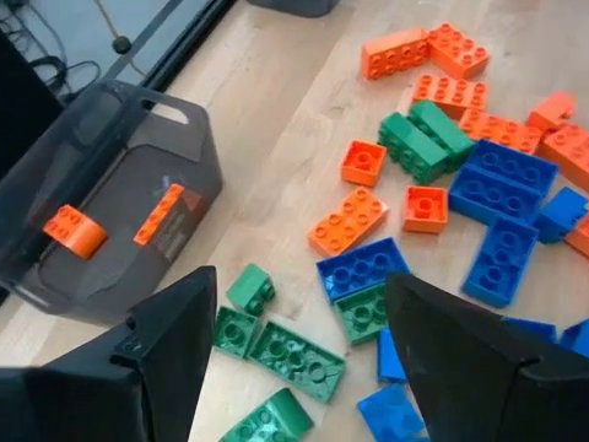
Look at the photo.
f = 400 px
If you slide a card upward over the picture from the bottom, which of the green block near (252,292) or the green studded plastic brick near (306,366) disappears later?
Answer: the green block
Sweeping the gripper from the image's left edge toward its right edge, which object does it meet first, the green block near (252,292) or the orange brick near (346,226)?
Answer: the green block
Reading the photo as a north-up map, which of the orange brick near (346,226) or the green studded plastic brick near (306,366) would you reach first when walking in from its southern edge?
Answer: the green studded plastic brick
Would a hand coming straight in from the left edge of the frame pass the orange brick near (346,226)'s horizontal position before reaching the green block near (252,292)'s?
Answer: no
